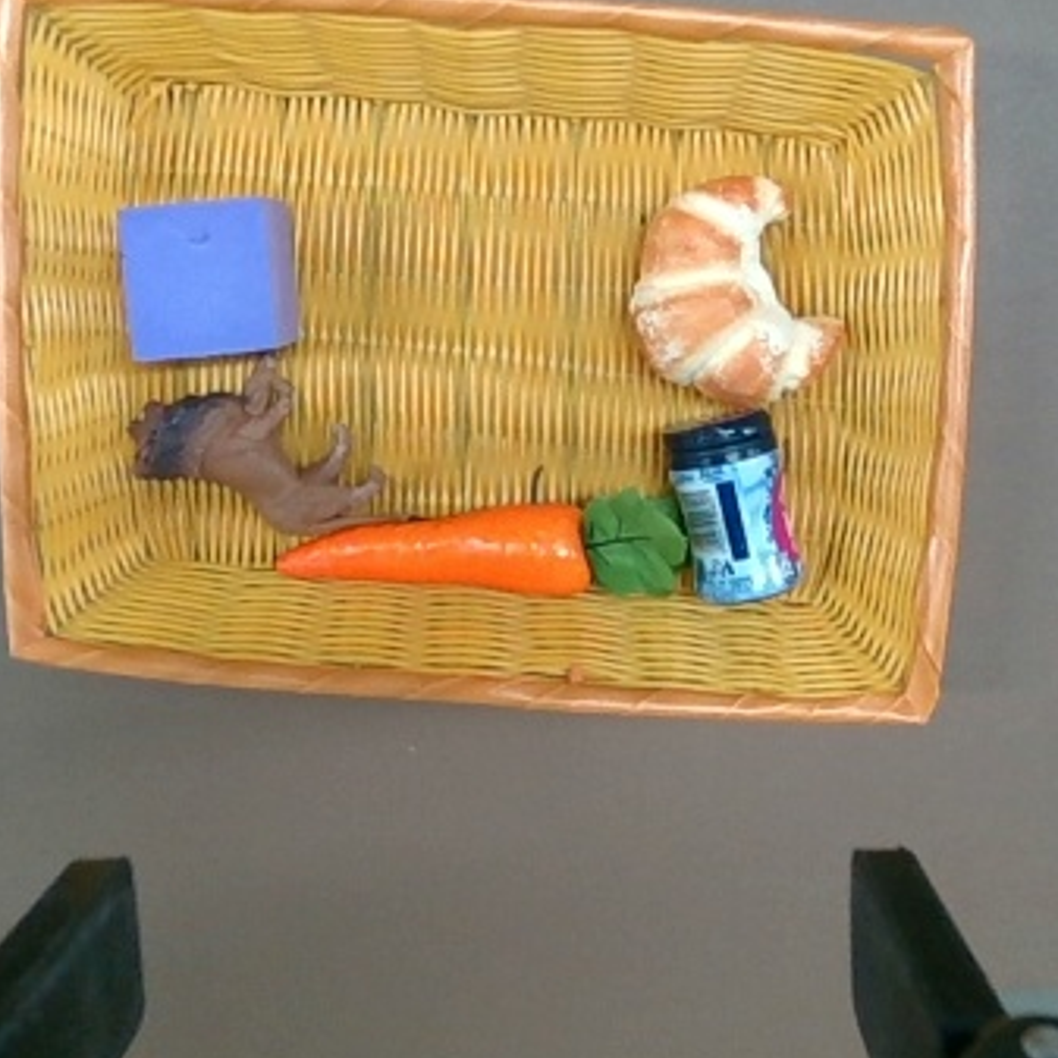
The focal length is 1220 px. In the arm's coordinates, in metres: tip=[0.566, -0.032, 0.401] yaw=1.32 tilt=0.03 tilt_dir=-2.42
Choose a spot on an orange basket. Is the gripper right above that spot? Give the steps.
Orange basket: at (478, 1)
Going straight down, the gripper lands at: (571, 476)
Error right in the picture ≈ -0.033 m
Error up in the picture ≈ 0.196 m
Picture right, in the arm's axes = (cos(yaw), sin(yaw)) = (cos(1.32), sin(1.32)) = (0.248, 0.969)
Picture up, in the arm's axes = (-sin(yaw), cos(yaw)) = (-0.969, 0.248)
Move = error right × picture right + error up × picture up = -0.033 × (0.248, 0.969) + 0.196 × (-0.969, 0.248) = (-0.198, 0.017) m
Target = tip + move = (0.566, -0.032) + (-0.198, 0.017) = (0.368, -0.015) m
Distance to move = √((-0.198)² + 0.017²) = 0.199 m
Lined up (within 0.02 m)? 0.199 ≥ 0.02, so no
